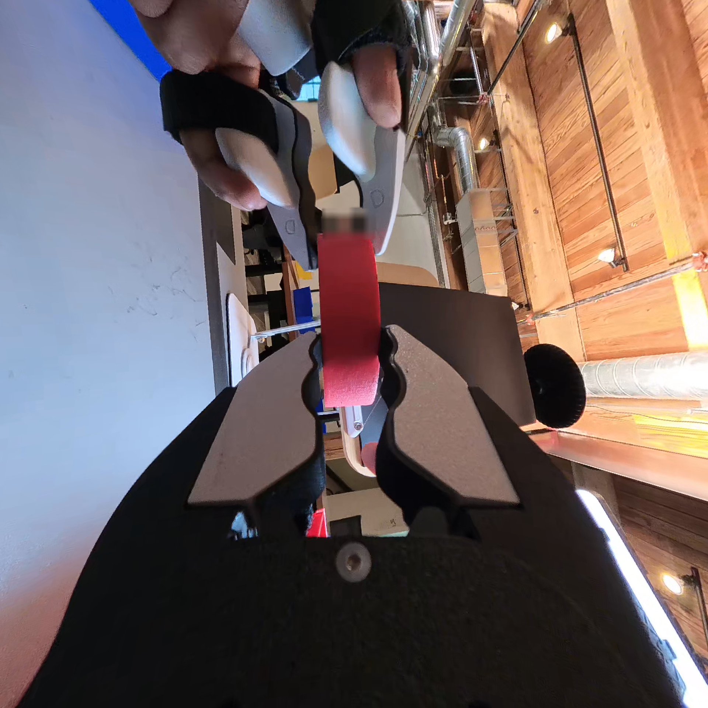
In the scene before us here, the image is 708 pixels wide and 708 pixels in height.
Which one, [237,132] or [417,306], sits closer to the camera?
[237,132]

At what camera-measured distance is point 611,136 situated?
252.7cm

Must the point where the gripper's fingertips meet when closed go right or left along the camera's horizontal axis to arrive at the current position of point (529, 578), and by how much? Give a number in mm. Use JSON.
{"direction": "right", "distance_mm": 29}

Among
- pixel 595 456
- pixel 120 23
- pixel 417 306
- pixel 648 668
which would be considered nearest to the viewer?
pixel 648 668

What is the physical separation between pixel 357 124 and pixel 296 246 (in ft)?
0.221

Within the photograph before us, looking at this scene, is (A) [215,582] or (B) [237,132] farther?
(B) [237,132]

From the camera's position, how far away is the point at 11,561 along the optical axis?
110 millimetres

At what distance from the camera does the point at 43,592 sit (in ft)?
0.395

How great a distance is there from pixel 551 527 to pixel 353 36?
0.166 m

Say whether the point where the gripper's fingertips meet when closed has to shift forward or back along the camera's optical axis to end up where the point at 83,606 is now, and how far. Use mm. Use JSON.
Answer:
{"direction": "back", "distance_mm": 96}

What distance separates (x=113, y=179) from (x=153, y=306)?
0.084 metres

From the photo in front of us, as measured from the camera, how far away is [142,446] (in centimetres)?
19.3

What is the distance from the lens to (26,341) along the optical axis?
12.5 centimetres

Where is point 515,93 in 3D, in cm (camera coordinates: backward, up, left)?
(-327.5, 286.9, -178.3)

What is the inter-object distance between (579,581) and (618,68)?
12.937 ft

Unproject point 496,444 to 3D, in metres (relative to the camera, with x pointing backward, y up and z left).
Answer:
(-0.075, -0.023, -0.036)

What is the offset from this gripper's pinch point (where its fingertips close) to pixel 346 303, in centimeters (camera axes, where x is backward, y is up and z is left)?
(2.0, 1.2, 0.3)

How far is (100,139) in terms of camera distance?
0.186 metres

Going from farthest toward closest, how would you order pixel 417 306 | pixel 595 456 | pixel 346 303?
pixel 595 456 > pixel 417 306 > pixel 346 303

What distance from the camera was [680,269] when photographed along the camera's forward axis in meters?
1.679

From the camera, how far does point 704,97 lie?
1.923m

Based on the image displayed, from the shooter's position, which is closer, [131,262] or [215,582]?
[215,582]

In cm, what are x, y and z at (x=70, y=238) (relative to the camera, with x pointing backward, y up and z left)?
(-15.4, 6.0, 14.7)

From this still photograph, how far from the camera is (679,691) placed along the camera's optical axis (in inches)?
11.04

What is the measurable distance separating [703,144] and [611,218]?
0.668 meters

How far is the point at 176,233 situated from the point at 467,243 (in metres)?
3.706

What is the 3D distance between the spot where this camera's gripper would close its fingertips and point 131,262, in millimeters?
173
